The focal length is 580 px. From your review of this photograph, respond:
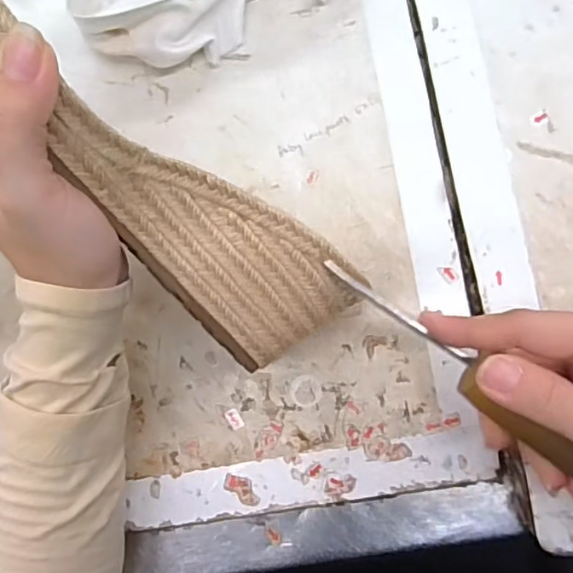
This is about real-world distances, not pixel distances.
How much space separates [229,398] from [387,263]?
113 millimetres

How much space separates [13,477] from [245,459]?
118 mm

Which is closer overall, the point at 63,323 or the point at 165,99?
the point at 63,323

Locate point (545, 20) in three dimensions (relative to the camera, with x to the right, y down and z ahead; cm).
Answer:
(13.9, -14.4, 33.8)

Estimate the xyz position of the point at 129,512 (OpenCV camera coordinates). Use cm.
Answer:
(-8.6, 12.3, 30.3)

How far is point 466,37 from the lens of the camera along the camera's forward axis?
0.34m

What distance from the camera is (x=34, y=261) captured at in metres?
0.22

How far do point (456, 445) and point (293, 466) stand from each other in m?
0.09

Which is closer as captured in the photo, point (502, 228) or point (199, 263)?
point (199, 263)

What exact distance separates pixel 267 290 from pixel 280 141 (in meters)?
0.11

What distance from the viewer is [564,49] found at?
1.096 feet

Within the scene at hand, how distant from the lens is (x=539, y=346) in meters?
0.24

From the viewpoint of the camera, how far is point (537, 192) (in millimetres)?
321

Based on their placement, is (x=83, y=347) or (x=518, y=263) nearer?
(x=83, y=347)

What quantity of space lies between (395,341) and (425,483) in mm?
76

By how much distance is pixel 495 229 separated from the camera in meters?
0.32

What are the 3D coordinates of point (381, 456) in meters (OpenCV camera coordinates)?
(0.048, 0.091, 0.308)

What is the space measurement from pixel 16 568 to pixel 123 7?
0.27 meters

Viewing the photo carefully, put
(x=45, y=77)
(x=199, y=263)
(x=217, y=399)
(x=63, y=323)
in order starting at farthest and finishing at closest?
(x=217, y=399) > (x=199, y=263) > (x=63, y=323) > (x=45, y=77)

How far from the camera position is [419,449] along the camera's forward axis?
1.010 feet

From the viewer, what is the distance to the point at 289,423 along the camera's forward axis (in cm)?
31.0

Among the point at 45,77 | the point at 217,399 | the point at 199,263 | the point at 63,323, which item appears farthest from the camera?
the point at 217,399

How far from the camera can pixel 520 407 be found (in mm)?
233
